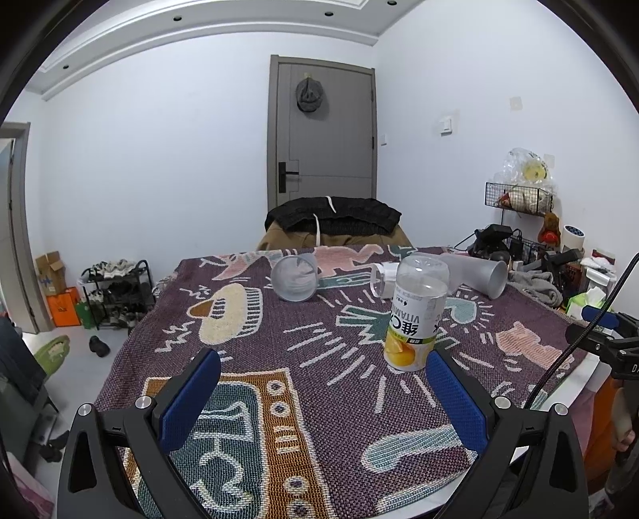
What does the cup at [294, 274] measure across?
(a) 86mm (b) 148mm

(a)

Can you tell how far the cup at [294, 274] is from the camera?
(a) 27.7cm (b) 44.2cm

(b)

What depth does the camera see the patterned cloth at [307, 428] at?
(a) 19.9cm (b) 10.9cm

(a)

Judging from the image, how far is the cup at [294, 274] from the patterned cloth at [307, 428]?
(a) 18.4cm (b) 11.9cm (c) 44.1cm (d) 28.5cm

(d)

